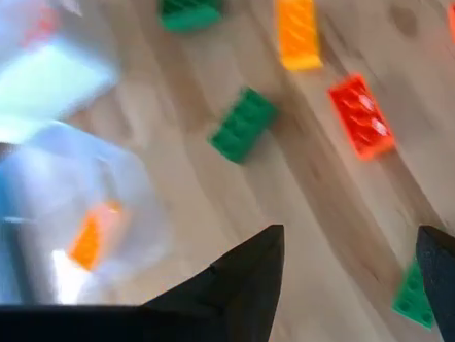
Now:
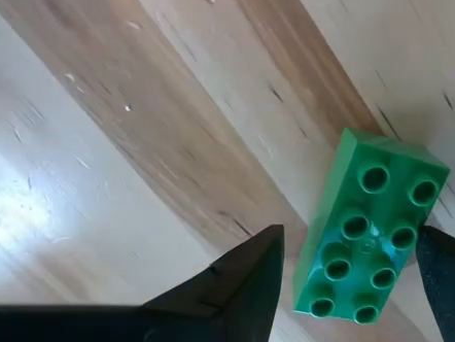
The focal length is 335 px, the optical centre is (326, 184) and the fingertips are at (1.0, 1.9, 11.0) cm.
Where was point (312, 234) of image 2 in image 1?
[406, 276]
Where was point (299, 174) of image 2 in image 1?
[401, 243]
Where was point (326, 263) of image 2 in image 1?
[409, 284]
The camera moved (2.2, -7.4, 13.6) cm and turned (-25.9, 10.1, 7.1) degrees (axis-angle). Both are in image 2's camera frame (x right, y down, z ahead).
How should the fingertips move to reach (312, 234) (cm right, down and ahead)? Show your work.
Match in image 1: (406, 276)
Lens distortion: small
Corrected for the turn = (406, 276) rotated by (25.9, -10.1, -7.1) degrees = (345, 115)
Parallax in y = 115 - 234 = -119 px
Pixels from centre = 115 - 184 = -69 px
Depth = (focal length * move down - pixels from centre * move ahead) / parallax = (335 * (-7.4) - (-69) * 13.6) / (-119) = (-2479 - (-938.4)) / (-119) = -1540.6 / (-119) = 12.9 cm
Right of the camera = (x - centre x) * depth / focal length = (312 - 326) * 12.9 / 335 = -0.5 cm
Down from the camera = (y - centre y) * depth / focal length = (234 - 184) * 12.9 / 335 = 1.9 cm
Offset = (right, down, depth) - fingertips = (-0.5, 1.9, 12.9) - (1.0, 1.9, 11.0) = (-1.5, 0.0, 1.9) cm
Between the fingers? no
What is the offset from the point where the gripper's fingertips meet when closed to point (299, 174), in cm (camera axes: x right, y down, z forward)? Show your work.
Match in image 1: (401, 243)
Lens distortion: small
Corrected for the turn = (401, 243) rotated by (25.9, -10.1, -7.1) degrees = (338, 83)
Parallax in y = 83 - 174 = -91 px
Pixels from centre = 83 - 184 = -101 px
Depth = (focal length * move down - pixels from centre * move ahead) / parallax = (335 * (-7.4) - (-101) * 13.6) / (-91) = (-2479 - (-1373.6)) / (-91) = -1105.4 / (-91) = 12.1 cm
Right of the camera = (x - centre x) * depth / focal length = (299 - 326) * 12.1 / 335 = -1.0 cm
Down from the camera = (y - centre y) * depth / focal length = (174 - 184) * 12.1 / 335 = -0.4 cm
Offset = (right, down, depth) - fingertips = (-1.0, -0.4, 12.1) - (1.0, 1.9, 11.0) = (-2.0, -2.3, 1.1) cm
Between the fingers? no
